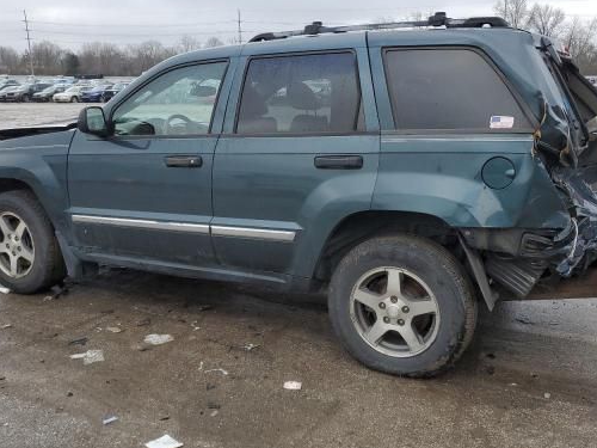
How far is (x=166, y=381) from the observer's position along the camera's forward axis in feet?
11.9

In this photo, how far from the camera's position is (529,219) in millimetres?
3151

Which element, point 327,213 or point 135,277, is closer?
point 327,213

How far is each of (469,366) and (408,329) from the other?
54cm

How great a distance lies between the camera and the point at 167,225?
4189 millimetres

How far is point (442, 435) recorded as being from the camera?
10.0 ft

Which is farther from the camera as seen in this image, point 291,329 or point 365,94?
point 291,329

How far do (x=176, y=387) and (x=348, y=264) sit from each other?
48.4 inches

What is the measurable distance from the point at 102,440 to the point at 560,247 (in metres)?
2.52

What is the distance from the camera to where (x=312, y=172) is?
362 cm

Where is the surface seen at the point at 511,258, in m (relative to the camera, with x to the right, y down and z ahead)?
(1.15, 0.19, 3.31)

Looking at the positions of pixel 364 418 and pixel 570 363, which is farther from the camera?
pixel 570 363

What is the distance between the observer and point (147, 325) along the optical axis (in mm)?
4484

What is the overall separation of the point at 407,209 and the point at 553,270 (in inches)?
34.3

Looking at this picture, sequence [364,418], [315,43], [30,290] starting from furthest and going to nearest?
[30,290]
[315,43]
[364,418]

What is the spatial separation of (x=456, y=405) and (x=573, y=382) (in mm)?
795

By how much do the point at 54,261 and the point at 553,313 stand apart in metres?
3.94

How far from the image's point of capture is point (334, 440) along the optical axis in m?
3.02

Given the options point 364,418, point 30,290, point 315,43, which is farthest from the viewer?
point 30,290

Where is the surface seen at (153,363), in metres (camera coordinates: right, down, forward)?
(-0.91, 0.88, 3.87)

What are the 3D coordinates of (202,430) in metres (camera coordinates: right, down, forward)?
(-0.49, 1.04, 3.12)

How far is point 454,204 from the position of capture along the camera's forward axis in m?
3.24

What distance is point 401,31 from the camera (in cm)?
361
